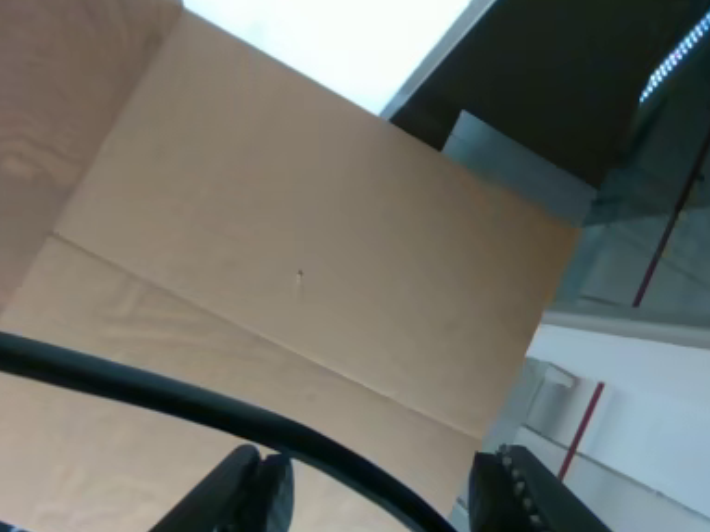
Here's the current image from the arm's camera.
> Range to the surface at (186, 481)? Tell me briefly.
Roughly 38 inches.
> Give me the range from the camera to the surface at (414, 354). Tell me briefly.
About 40 inches.
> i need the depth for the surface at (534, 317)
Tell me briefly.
About 41 inches.
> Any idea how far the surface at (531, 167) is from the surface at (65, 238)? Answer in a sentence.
I'd say 31 inches.
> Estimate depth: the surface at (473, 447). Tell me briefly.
Looks like 40 inches.
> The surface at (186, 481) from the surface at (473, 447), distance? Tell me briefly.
Just about 19 inches.
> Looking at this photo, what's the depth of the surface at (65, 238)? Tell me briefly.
Roughly 37 inches from the viewpoint.
